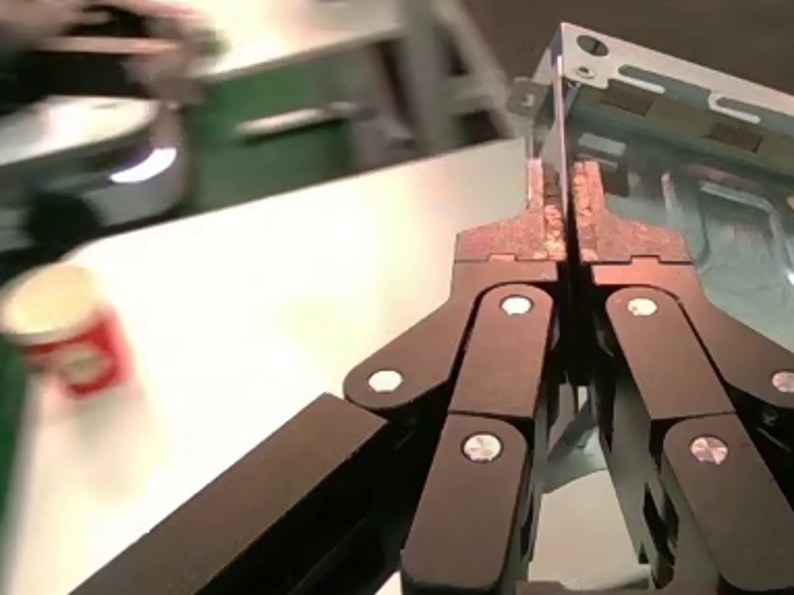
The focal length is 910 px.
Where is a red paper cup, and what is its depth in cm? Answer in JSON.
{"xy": [48, 312], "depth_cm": 74.9}
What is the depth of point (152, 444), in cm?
75.9
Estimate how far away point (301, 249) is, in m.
0.949
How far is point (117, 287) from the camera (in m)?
0.935
